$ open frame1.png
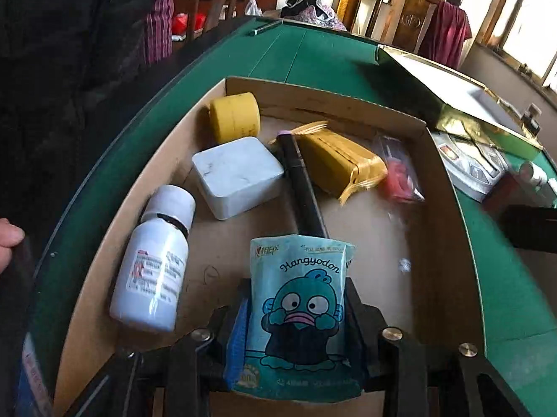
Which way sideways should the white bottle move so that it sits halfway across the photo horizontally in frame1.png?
right
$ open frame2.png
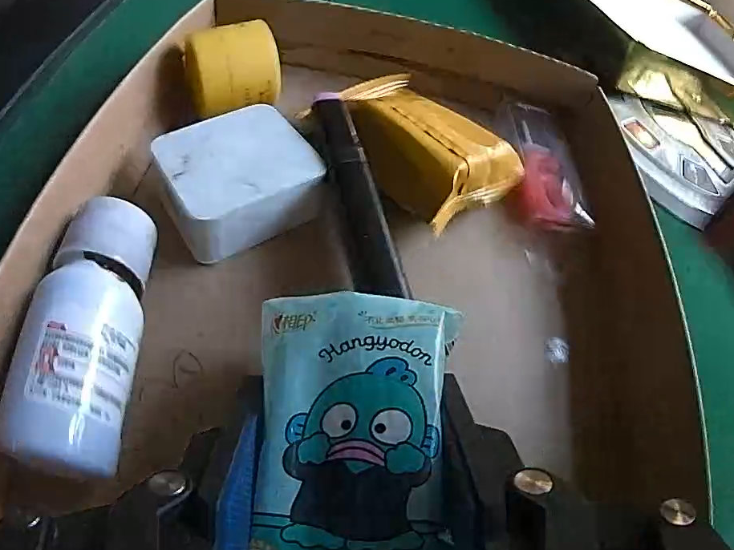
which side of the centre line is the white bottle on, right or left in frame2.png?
left
